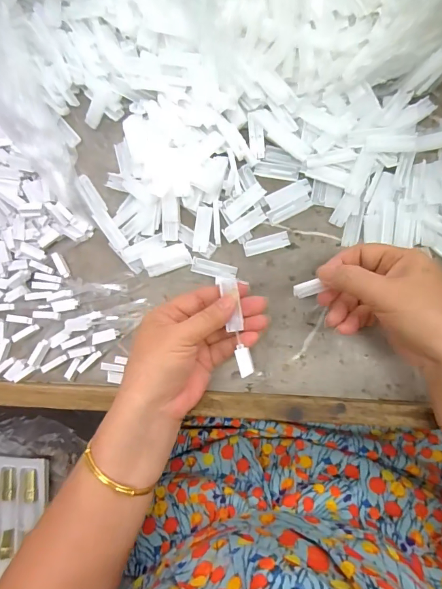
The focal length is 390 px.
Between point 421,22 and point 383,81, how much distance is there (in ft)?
0.149

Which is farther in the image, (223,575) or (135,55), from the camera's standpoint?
(135,55)

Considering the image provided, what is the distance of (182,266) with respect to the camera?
362 millimetres

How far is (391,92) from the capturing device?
1.141ft

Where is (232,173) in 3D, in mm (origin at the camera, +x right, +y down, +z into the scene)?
(11, -111, 356)

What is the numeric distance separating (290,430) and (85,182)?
32.0 centimetres

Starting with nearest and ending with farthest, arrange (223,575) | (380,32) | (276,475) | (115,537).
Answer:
(223,575) < (115,537) < (380,32) < (276,475)

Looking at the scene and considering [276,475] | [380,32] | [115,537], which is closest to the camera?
[115,537]

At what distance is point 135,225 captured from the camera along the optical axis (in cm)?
37.1

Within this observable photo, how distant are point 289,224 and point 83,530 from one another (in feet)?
0.957

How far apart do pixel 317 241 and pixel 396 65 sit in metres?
0.156

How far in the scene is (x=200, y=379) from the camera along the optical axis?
0.998ft

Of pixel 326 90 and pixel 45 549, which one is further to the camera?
pixel 326 90

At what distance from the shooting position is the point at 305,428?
393 mm

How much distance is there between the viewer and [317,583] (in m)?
0.215

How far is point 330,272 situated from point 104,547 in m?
0.248

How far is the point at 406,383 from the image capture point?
33.3 cm

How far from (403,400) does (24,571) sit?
0.313 m

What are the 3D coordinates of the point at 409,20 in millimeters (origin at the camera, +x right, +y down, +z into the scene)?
(146, -211, 301)

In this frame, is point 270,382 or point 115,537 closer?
point 115,537

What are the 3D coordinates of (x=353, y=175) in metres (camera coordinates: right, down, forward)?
(0.116, -0.104, 0.341)

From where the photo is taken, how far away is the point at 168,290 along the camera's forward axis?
37.0cm

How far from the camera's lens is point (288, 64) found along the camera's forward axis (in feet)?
1.124
